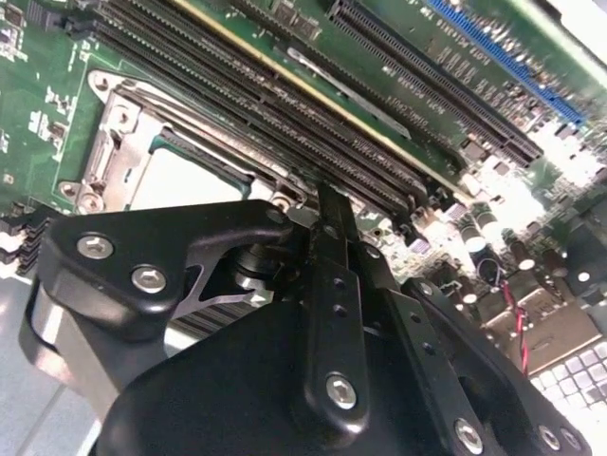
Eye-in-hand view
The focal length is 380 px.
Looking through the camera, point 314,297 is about 8 centimetres away.
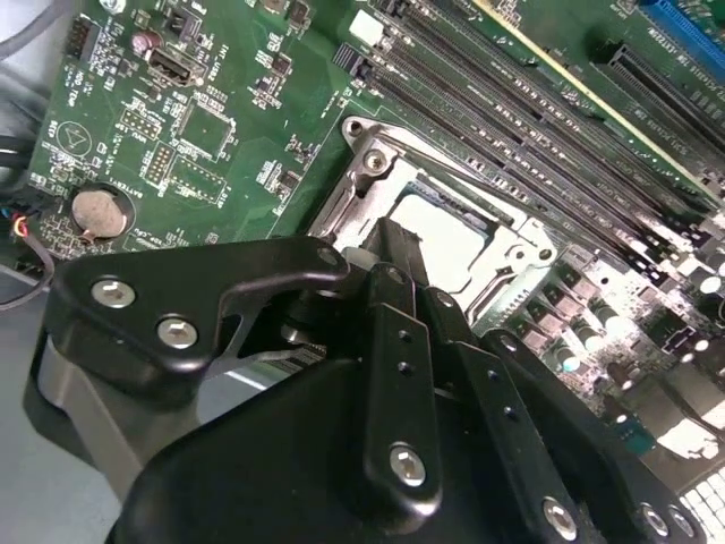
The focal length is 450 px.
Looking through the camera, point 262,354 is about 11 centimetres away.
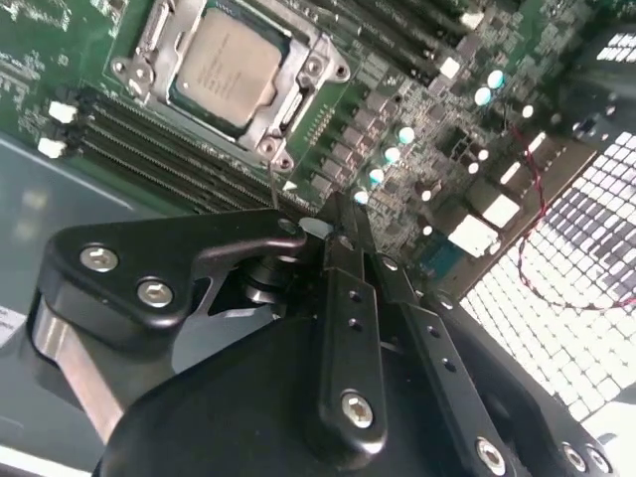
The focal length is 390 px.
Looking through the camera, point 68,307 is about 7 centimetres away.
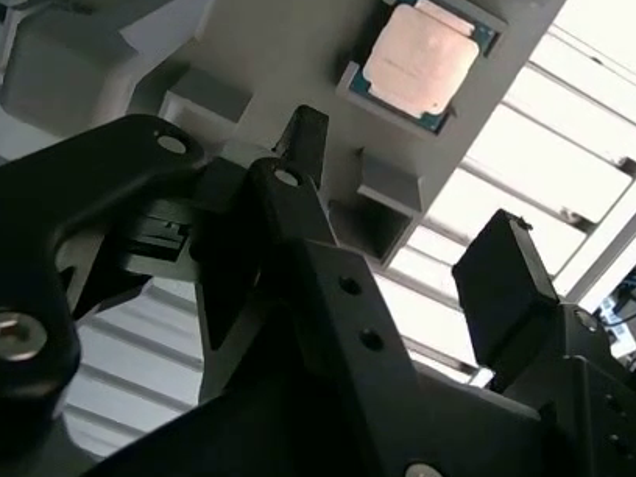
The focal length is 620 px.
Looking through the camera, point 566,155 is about 31 centimetres away.
